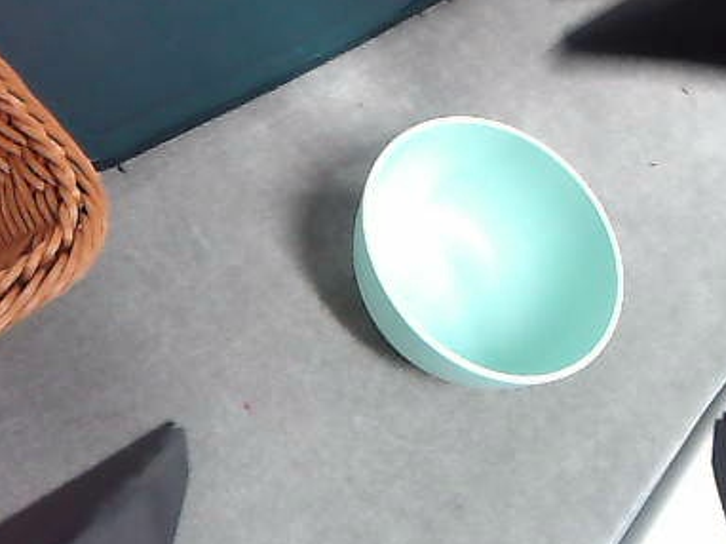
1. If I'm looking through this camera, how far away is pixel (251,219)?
0.377 metres.
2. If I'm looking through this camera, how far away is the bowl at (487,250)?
0.419 metres.
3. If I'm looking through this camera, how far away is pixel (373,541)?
0.339 metres.
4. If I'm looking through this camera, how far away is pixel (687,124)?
0.513 metres.
